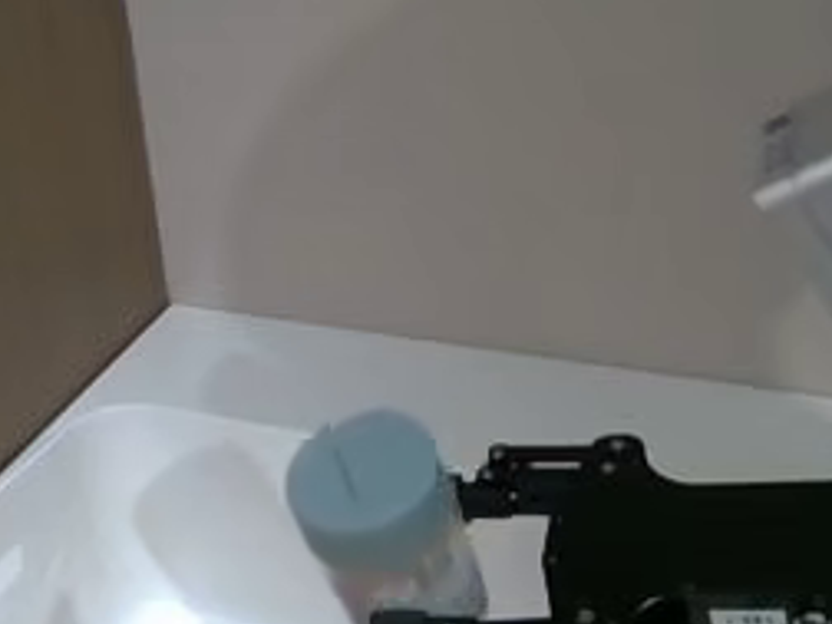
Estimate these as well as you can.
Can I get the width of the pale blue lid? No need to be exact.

I'd put it at 5 centimeters.

